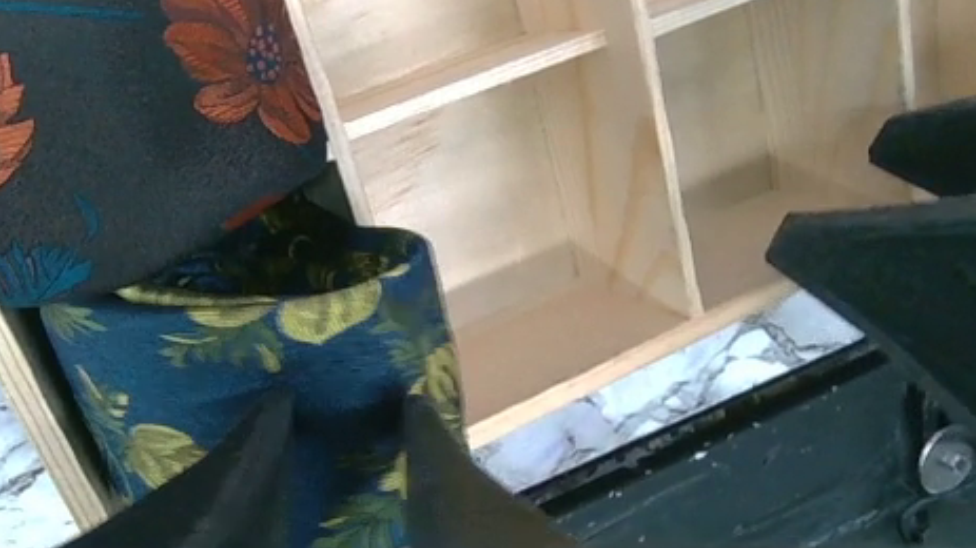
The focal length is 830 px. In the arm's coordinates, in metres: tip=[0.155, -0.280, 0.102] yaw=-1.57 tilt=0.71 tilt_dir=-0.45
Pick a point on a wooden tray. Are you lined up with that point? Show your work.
Wooden tray: at (618, 28)
Going straight down, the gripper lands at: (347, 412)
Offset right in the picture ~ 0.080 m
Offset up in the picture ~ 0.071 m
Picture right, in the arm's axes = (cos(yaw), sin(yaw)) = (cos(-1.57), sin(-1.57)) = (0.001, -1.000)
Picture up, in the arm's axes = (-sin(yaw), cos(yaw)) = (1.000, 0.001)
Move = offset right * picture right + offset up * picture up = 0.080 * (0.001, -1.000) + 0.071 * (1.000, 0.001) = (0.071, -0.080) m
New position = tip + move = (0.155, -0.280) + (0.071, -0.080) = (0.226, -0.360) m
Distance to move = sqrt(0.071**2 + (-0.080)**2) = 0.107 m
Lined up (within 0.02 m)? 0.107 >= 0.02, so no
